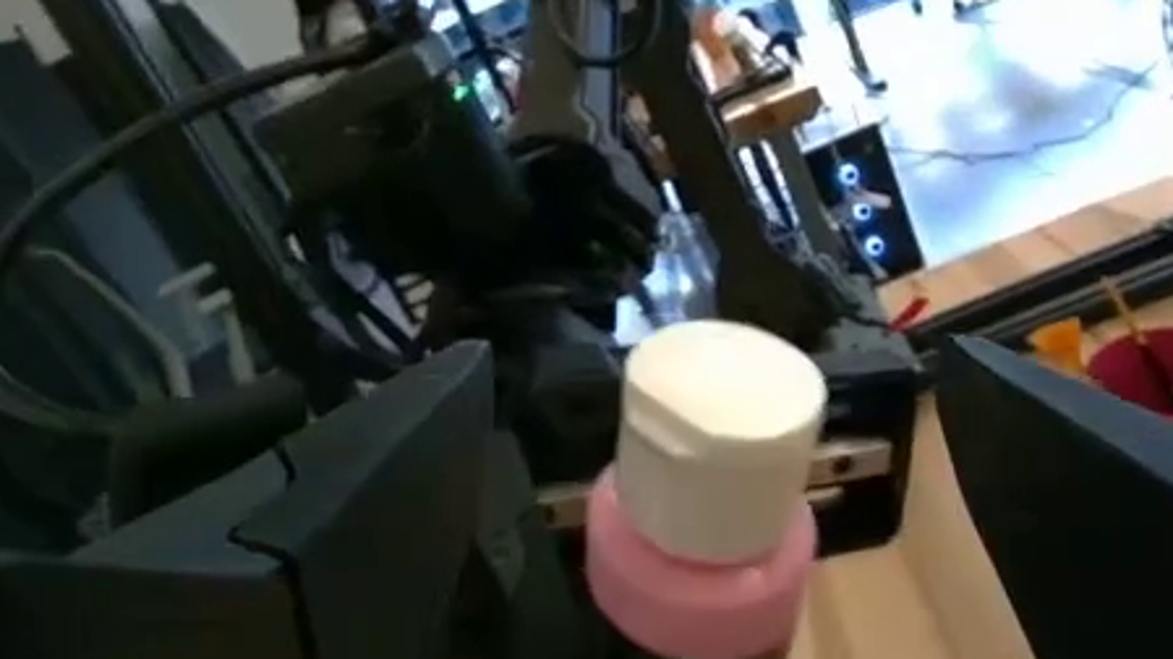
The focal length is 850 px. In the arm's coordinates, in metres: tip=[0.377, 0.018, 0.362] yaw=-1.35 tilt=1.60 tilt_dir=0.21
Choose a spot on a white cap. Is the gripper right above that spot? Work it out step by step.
White cap: pixel (722, 396)
Spot straight below the gripper: (737, 380)
Gap right in the picture ~ -0.003 m
Gap up in the picture ~ -0.002 m
Picture right, in the arm's axes = (cos(yaw), sin(yaw)) = (cos(-1.35), sin(-1.35)) = (0.219, -0.976)
Picture up, in the arm's axes = (-sin(yaw), cos(yaw)) = (0.976, 0.219)
Move = gap right * picture right + gap up * picture up = -0.003 * (0.219, -0.976) + (-0.002) * (0.976, 0.219) = (-0.003, 0.002) m
Target = tip + move = (0.377, 0.018) + (-0.003, 0.002) = (0.374, 0.020) m
Length of the move = sqrt((-0.003)**2 + 0.002**2) = 0.004 m
Lined up (within 0.02 m)? 0.004 < 0.02, so yes
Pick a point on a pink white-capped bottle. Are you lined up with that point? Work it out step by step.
Pink white-capped bottle: pixel (698, 521)
Spot straight below the gripper: (737, 380)
Gap right in the picture ~ -0.010 m
Gap up in the picture ~ -0.010 m
Picture right, in the arm's axes = (cos(yaw), sin(yaw)) = (cos(-1.35), sin(-1.35)) = (0.219, -0.976)
Picture up, in the arm's axes = (-sin(yaw), cos(yaw)) = (0.976, 0.219)
Move = gap right * picture right + gap up * picture up = -0.010 * (0.219, -0.976) + (-0.010) * (0.976, 0.219) = (-0.012, 0.008) m
Target = tip + move = (0.377, 0.018) + (-0.012, 0.008) = (0.365, 0.026) m
Length of the move = sqrt((-0.012)**2 + 0.008**2) = 0.014 m
Lined up (within 0.02 m)? 0.014 < 0.02, so yes
